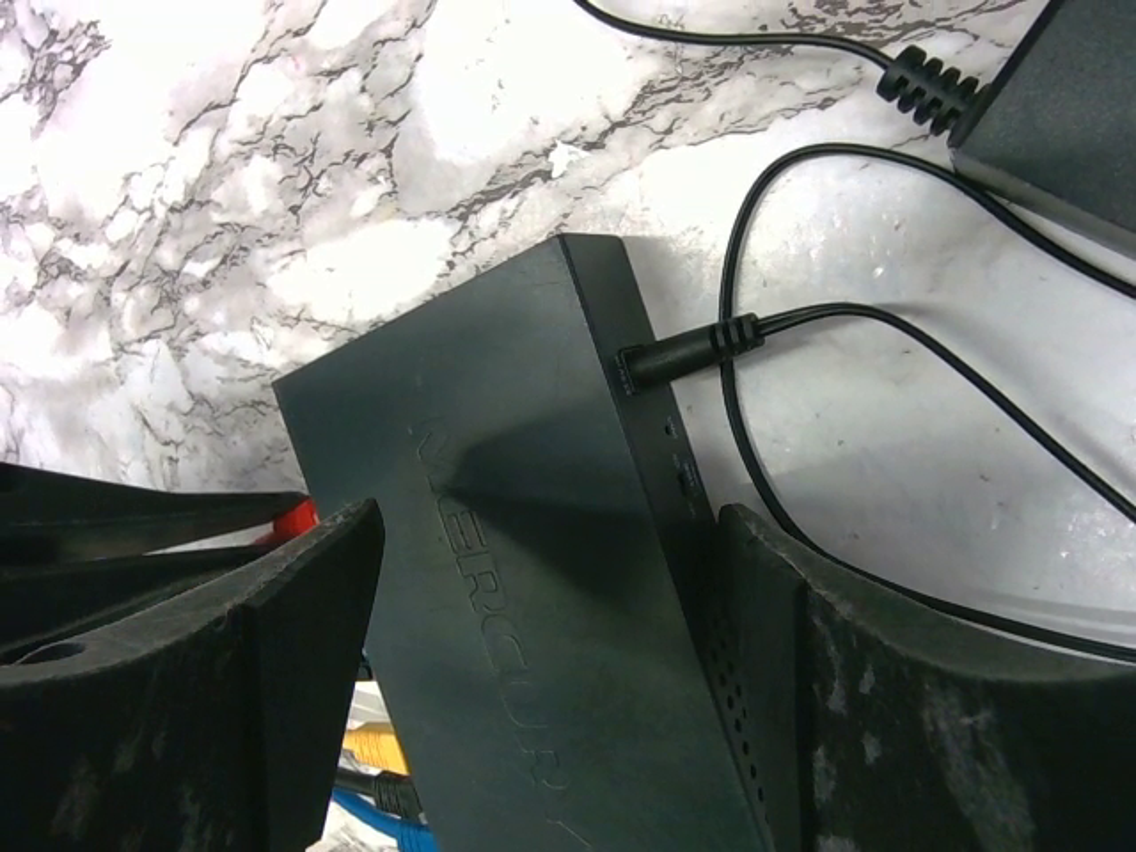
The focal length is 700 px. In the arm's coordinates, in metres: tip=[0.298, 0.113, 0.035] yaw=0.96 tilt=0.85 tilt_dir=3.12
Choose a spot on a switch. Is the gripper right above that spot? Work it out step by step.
Switch: pixel (535, 588)
Going straight down, the gripper lands at: (546, 522)
Gap right in the image ≈ -0.003 m
Gap up in the image ≈ -0.015 m
Image right, in the arm's axes = (cos(yaw), sin(yaw)) = (cos(0.96), sin(0.96)) = (0.574, 0.819)
Image up, in the arm's axes = (-sin(yaw), cos(yaw)) = (-0.819, 0.574)
Move = gap right × image right + gap up × image up = -0.003 × (0.574, 0.819) + (-0.015) × (-0.819, 0.574) = (0.011, -0.011) m
Target = tip + move = (0.298, 0.113) + (0.011, -0.011) = (0.309, 0.102) m
Length of the move = √(0.011² + (-0.011)²) = 0.016 m
Lined up (within 0.02 m)? 0.016 < 0.02, so yes
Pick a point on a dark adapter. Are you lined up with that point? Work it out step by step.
Dark adapter: pixel (1065, 91)
Going straight down, the gripper lands at: (546, 522)
Gap right in the image ≈ 0.085 m
Gap up in the image ≈ 0.070 m
Image right, in the arm's axes = (cos(yaw), sin(yaw)) = (cos(0.96), sin(0.96)) = (0.574, 0.819)
Image up, in the arm's axes = (-sin(yaw), cos(yaw)) = (-0.819, 0.574)
Move = gap right × image right + gap up × image up = 0.085 × (0.574, 0.819) + 0.070 × (-0.819, 0.574) = (-0.009, 0.110) m
Target = tip + move = (0.298, 0.113) + (-0.009, 0.110) = (0.289, 0.223) m
Length of the move = √((-0.009)² + 0.110²) = 0.110 m
Lined up (within 0.02 m)? 0.110 ≥ 0.02, so no
